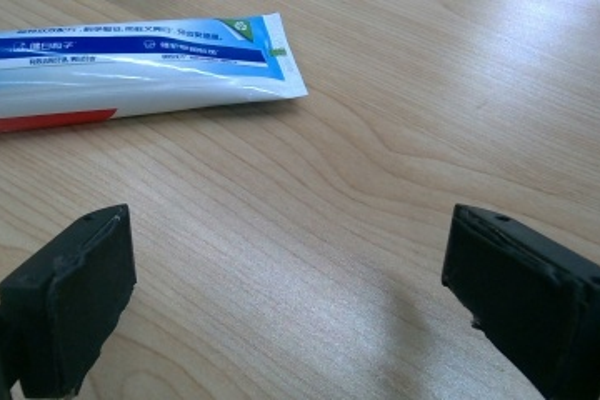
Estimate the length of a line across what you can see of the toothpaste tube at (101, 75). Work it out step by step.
Actual size ≈ 3.8 cm
Edge pixels: (96, 25), (106, 119)
Apparent size = √((106 − 96)² + (119 − 25)²) = 95 px
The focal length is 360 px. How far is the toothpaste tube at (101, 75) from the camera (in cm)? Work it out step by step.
Distance = focal length × actual size ÷ apparent size = 360 × 3.8 ÷ 95 = 14.4 cm
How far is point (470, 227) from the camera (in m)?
0.081
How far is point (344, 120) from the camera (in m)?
0.155
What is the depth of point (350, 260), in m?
0.123
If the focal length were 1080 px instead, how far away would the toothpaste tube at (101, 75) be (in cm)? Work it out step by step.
Distance = focal length × actual size ÷ apparent size = 1080 × 3.8 ÷ 95 = 43.2 cm
